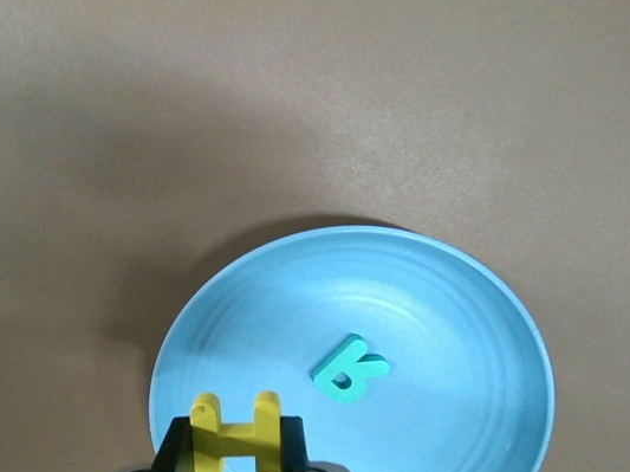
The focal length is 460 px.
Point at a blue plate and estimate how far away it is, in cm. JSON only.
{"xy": [458, 418], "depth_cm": 24.3}
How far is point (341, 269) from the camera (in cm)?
22.2
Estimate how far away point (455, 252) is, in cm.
19.9
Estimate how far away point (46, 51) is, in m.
0.207
